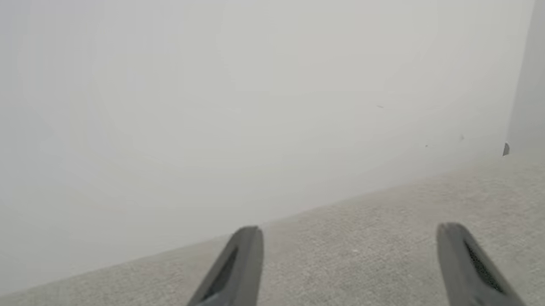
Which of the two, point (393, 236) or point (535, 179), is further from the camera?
I think point (535, 179).
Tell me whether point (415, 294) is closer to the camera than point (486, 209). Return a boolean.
true
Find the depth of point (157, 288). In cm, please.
Point (157, 288) sits about 24.8 cm away.
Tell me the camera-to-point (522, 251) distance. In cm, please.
23.2 cm from the camera.
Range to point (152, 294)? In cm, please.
Roughly 24.4 cm from the viewpoint.
